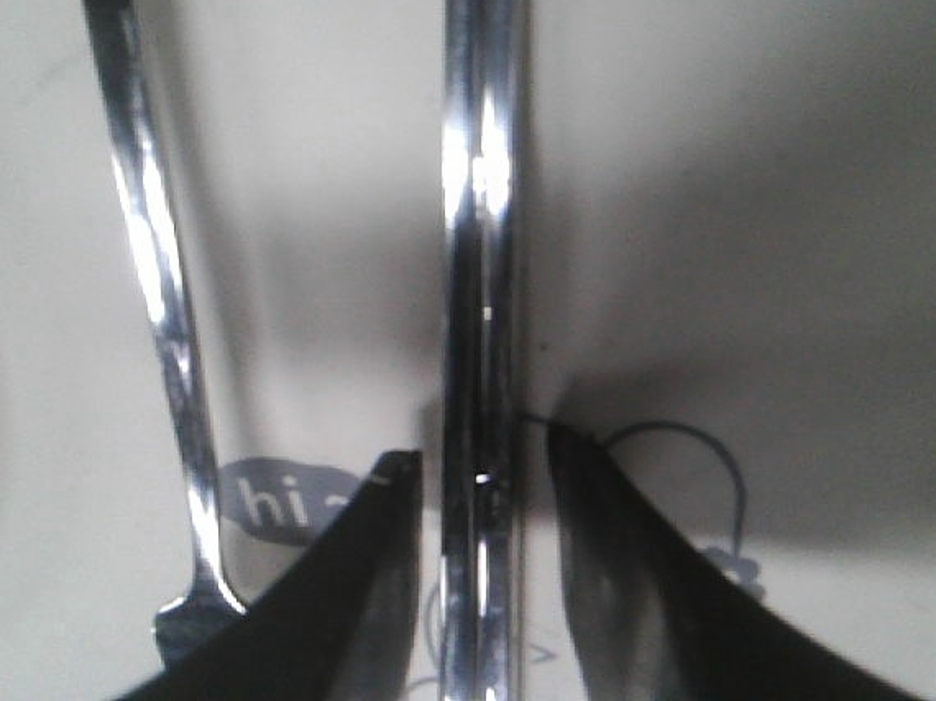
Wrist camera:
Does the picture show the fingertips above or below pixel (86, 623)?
above
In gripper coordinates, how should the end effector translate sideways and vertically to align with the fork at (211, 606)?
left: 5.0 centimetres, then down: 3.2 centimetres
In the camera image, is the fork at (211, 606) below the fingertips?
yes
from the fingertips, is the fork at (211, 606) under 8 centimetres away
yes
